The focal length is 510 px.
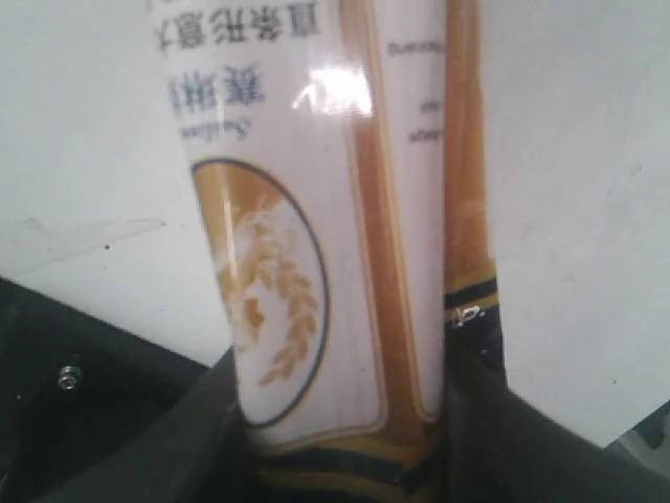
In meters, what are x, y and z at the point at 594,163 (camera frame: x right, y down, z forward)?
(0.111, -0.028, 0.221)

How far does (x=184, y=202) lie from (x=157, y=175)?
14 millimetres

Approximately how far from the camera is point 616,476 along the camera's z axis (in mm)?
61

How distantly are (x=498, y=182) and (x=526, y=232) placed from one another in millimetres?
31

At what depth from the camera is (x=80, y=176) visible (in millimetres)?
180

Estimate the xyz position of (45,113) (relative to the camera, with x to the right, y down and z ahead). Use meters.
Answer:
(-0.093, -0.037, 0.167)

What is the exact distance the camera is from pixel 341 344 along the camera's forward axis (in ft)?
0.235

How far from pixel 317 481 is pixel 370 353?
0.066ft

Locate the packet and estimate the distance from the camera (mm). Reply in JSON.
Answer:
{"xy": [313, 209], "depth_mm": 69}

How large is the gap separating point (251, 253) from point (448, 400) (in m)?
0.044

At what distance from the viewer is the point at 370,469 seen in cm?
7.5

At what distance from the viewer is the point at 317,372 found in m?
0.072

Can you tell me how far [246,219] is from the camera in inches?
2.66

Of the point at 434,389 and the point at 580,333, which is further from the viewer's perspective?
the point at 580,333

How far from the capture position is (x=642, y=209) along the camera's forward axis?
23.9 centimetres

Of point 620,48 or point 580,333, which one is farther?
point 580,333

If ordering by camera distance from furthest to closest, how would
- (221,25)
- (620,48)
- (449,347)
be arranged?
1. (620,48)
2. (449,347)
3. (221,25)

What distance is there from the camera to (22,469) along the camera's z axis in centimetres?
17.9
